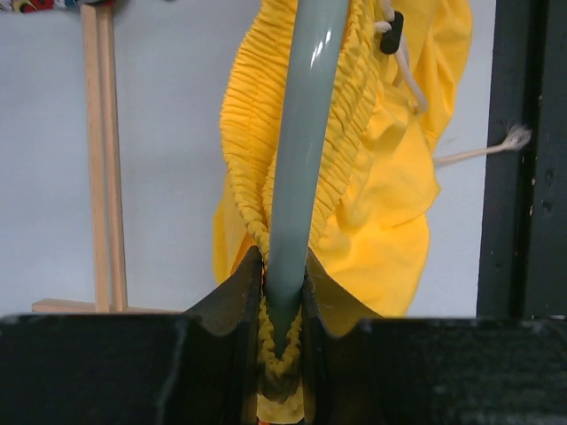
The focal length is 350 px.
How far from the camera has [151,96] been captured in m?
0.423

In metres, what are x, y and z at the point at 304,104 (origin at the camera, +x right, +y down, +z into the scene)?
(0.004, -0.026, 0.083)

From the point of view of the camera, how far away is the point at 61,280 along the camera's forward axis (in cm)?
48.6

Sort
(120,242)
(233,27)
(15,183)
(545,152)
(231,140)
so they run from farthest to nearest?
(15,183) → (120,242) → (233,27) → (545,152) → (231,140)

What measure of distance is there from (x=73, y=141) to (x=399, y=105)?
43.2 centimetres

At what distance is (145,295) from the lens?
1.483 ft

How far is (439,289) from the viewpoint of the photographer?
0.362 m

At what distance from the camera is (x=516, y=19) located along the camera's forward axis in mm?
326

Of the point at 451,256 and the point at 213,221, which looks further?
the point at 213,221

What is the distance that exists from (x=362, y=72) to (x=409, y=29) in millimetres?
102

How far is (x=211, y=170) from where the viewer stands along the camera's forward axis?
0.413m

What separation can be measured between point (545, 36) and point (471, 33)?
6.8 centimetres

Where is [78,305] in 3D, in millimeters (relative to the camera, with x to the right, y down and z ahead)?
(-287, 125, 473)

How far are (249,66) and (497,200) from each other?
0.304 meters

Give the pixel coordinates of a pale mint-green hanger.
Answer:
(301, 133)

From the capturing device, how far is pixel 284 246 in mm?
94

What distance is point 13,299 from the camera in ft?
1.673

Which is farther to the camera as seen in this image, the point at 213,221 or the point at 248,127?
the point at 213,221
